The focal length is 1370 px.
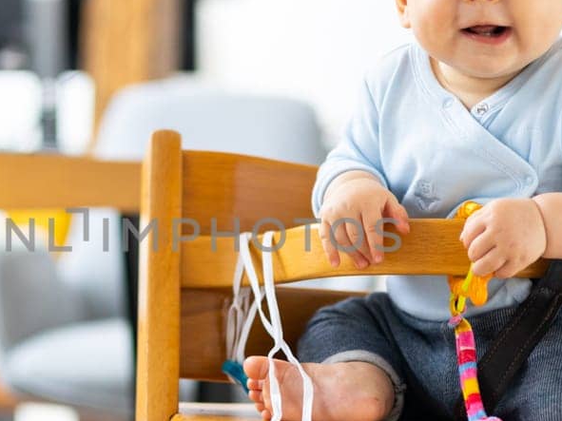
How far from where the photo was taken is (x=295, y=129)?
2107 mm

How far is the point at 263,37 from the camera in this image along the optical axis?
3905 mm

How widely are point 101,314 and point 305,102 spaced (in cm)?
59

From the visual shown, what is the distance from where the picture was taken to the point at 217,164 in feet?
3.42

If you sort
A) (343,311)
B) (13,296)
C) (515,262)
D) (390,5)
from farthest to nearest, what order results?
1. (390,5)
2. (13,296)
3. (343,311)
4. (515,262)

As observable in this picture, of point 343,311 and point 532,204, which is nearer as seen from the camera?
point 532,204

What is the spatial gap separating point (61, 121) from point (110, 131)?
2.46m

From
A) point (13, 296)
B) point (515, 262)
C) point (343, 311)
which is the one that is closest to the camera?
point (515, 262)

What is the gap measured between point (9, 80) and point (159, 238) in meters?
4.07

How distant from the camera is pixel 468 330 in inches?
34.4

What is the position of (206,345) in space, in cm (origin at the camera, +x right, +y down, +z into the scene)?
(-6, 10, 105)

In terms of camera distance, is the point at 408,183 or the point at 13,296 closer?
the point at 408,183

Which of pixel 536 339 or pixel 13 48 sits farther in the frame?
pixel 13 48

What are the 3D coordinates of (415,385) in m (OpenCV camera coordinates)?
(0.10, 0.13, 0.99)

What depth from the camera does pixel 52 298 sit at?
2.29 m

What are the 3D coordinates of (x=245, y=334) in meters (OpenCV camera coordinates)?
(-0.03, 0.09, 1.02)

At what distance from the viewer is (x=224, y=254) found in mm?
1003

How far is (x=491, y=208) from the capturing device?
85cm

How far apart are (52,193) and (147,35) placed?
5.97ft

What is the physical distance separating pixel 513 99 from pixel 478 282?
0.14 m

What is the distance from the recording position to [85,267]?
8.13 feet

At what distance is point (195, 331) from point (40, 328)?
4.02ft

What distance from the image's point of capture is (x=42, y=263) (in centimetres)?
229
